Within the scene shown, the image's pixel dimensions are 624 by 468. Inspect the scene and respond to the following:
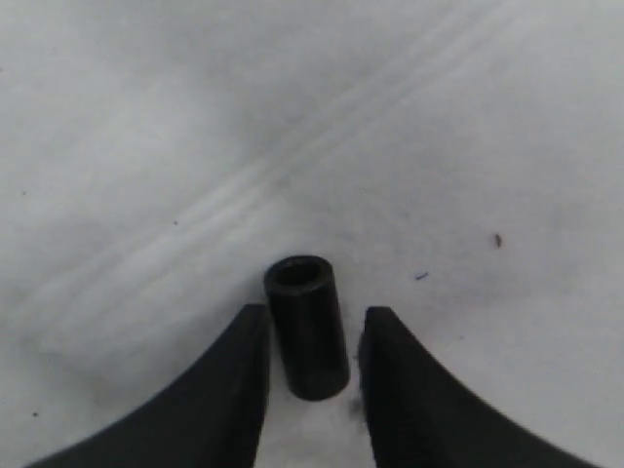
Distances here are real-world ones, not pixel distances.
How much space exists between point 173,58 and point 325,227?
2.20 inches

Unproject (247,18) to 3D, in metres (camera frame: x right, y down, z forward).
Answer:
(-0.015, -0.044, 0.108)

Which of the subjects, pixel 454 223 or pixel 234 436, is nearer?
pixel 234 436

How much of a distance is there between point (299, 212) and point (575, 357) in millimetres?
110

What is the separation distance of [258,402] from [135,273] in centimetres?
4.7

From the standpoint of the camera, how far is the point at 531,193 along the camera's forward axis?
138mm

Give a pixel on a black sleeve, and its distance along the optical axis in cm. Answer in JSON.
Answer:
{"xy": [308, 325], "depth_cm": 11.9}

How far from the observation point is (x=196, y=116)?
0.113 meters

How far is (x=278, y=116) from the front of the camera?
4.61 inches

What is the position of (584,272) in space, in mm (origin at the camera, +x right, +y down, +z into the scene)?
(85, 19, 151)

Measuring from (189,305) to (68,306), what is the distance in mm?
29

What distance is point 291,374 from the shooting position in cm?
12.7

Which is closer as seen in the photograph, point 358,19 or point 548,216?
point 358,19

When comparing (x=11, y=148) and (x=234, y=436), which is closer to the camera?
(x=234, y=436)

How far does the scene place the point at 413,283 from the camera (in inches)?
5.54

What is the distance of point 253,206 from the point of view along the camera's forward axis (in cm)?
12.3

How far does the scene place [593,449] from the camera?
0.181m

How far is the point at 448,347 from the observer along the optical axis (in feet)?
0.496
